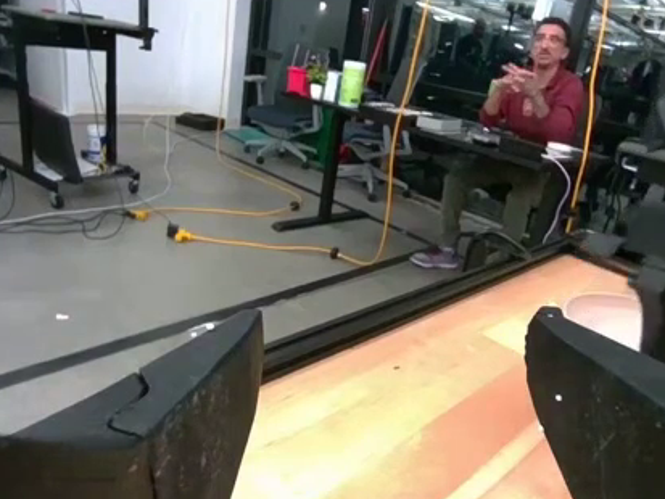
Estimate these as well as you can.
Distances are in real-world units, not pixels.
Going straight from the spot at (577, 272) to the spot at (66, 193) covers 9.3 feet.
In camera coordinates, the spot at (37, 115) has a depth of 8.5 feet.
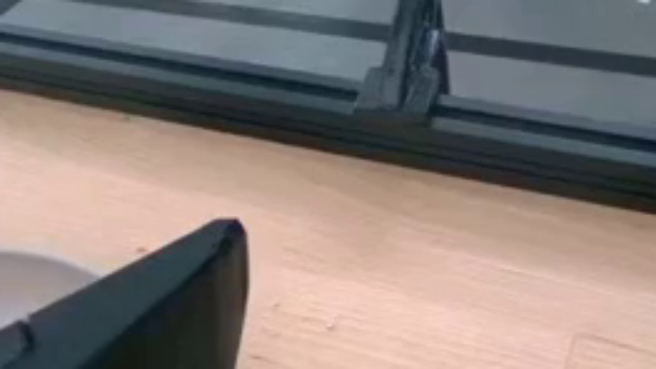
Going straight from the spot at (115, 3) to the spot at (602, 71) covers 4.0 feet.
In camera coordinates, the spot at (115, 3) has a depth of 6.9 feet.
